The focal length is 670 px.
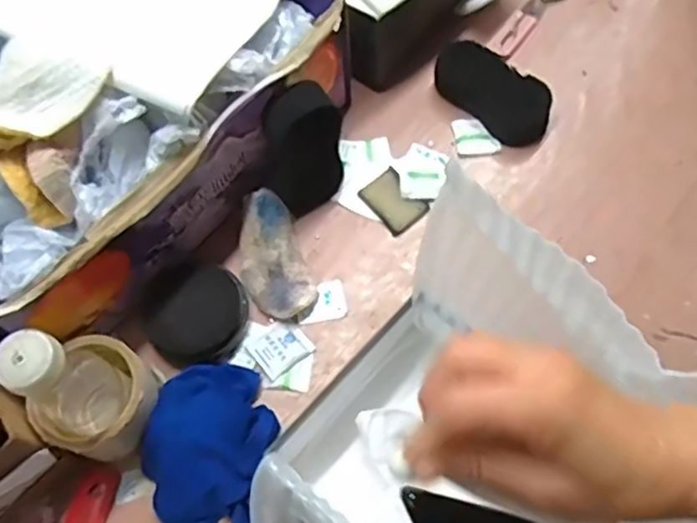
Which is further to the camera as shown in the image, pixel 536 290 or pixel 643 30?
pixel 643 30

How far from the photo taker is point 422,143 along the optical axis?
27.20 inches

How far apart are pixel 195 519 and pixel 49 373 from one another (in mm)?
188

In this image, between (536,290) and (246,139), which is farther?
(246,139)

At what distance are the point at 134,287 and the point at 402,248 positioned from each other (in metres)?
0.249

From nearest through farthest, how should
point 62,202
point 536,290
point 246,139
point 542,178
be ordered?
point 536,290
point 62,202
point 246,139
point 542,178

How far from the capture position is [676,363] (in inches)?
22.79

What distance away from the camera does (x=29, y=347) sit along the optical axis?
42.4 cm

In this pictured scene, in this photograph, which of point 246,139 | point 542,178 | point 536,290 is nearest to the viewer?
point 536,290

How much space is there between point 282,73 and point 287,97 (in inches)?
1.02

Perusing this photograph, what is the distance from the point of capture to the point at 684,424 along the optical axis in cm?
29.7

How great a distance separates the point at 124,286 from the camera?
58.4 cm

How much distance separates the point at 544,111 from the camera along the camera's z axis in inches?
26.32

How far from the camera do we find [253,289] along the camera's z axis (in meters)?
0.621

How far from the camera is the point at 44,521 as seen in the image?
0.538 metres

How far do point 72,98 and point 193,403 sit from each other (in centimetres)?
25.3

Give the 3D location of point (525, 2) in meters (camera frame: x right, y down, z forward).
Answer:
(0.199, -0.292, 0.750)

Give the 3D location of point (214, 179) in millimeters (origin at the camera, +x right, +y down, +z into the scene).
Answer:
(-118, -73, 588)

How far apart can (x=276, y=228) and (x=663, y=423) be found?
15.92 inches

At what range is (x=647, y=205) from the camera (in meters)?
0.651

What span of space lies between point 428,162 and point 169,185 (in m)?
0.268

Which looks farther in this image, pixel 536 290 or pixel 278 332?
pixel 278 332

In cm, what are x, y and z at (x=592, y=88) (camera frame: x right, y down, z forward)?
(25.7, -18.2, 70.1)
